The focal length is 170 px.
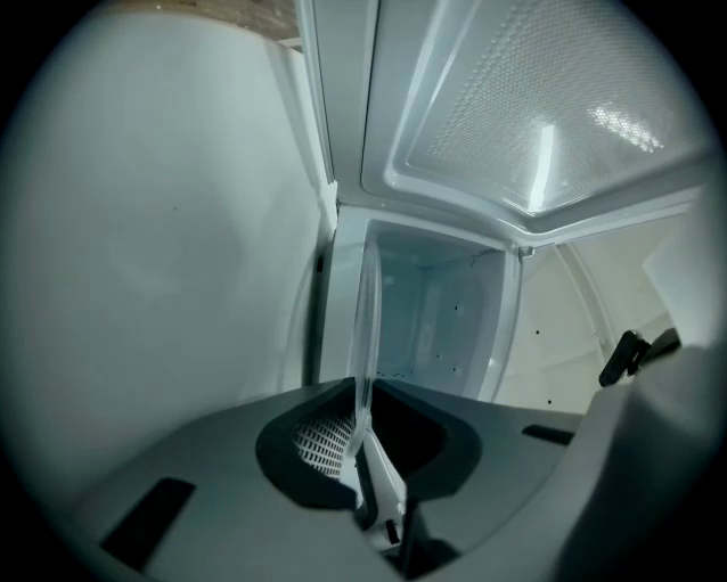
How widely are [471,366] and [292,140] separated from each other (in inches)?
11.89

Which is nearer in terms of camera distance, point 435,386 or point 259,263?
point 259,263

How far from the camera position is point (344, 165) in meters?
0.098

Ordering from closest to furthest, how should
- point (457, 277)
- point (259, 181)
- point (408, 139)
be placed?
point (259, 181), point (408, 139), point (457, 277)

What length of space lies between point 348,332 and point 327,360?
0.115 feet

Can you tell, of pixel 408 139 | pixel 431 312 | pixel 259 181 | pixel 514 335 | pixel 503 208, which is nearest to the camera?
pixel 259 181

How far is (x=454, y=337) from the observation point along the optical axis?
0.974 feet

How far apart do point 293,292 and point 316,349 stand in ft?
0.235

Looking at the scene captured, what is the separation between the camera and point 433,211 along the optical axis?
140 mm

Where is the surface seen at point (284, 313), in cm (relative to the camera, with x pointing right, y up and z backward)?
(-5.5, -1.6, -11.1)

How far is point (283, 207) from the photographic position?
0.086 meters

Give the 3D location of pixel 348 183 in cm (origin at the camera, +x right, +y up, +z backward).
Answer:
(-1.2, 8.2, -11.8)

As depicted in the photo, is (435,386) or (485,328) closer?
(485,328)

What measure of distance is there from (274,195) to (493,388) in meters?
0.299

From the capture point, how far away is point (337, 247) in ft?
0.513

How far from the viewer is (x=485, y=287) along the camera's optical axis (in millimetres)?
206

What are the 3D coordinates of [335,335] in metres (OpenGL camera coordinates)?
(-0.026, -0.042, -0.157)

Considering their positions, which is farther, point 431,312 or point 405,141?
point 431,312

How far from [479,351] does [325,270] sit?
0.728ft

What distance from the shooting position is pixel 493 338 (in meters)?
0.178

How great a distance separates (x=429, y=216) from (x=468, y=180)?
0.175 feet

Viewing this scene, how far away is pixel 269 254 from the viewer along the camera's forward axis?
0.271 feet

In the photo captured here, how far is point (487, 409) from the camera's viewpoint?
0.055 meters
